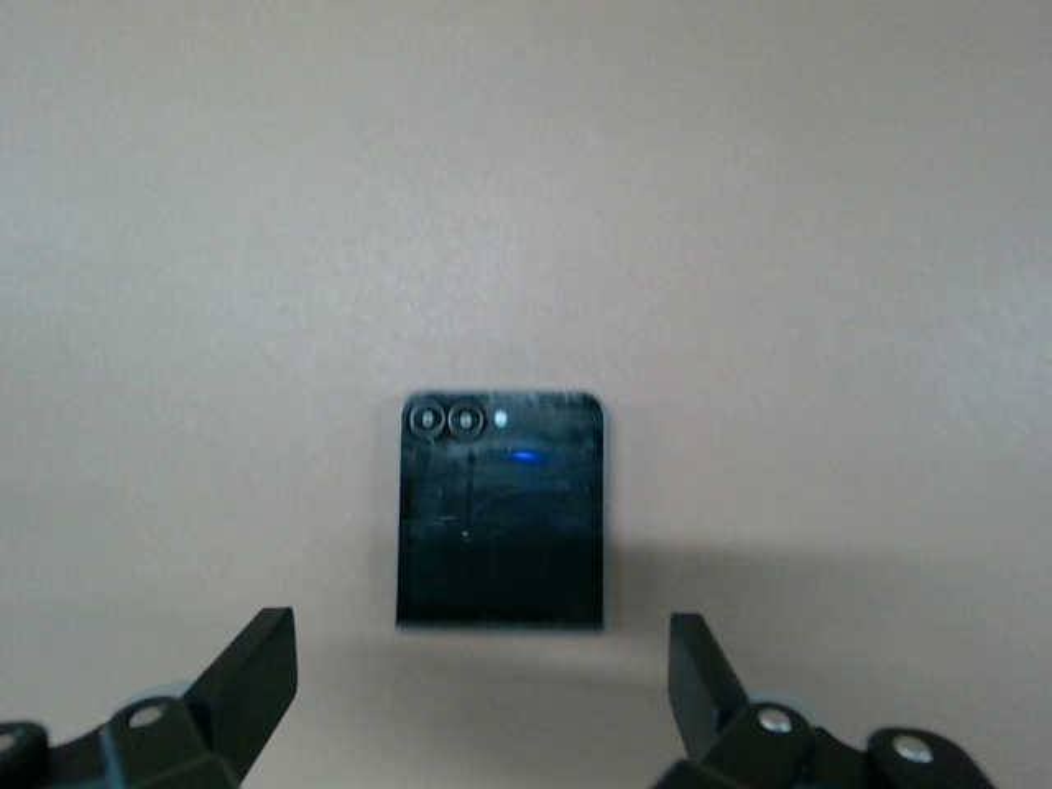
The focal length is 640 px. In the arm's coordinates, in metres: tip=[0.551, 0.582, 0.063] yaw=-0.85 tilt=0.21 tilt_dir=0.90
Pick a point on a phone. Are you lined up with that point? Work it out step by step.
Phone: pixel (502, 533)
Where the gripper would land: (503, 584)
Gap right in the picture ≈ 0.000 m
Gap up in the picture ≈ 0.018 m
Picture right, in the arm's axes = (cos(yaw), sin(yaw)) = (cos(-0.85), sin(-0.85)) = (0.660, -0.751)
Picture up, in the arm's axes = (-sin(yaw), cos(yaw)) = (0.751, 0.660)
Move = gap right * picture right + gap up * picture up = 0.000 * (0.660, -0.751) + 0.018 * (0.751, 0.660) = (0.014, 0.012) m
New position = tip + move = (0.551, 0.582) + (0.014, 0.012) = (0.565, 0.594) m
Distance to move = sqrt(0.014^2 + 0.012^2) = 0.018 m
Lined up (within 0.02 m)? 0.018 < 0.02, so yes
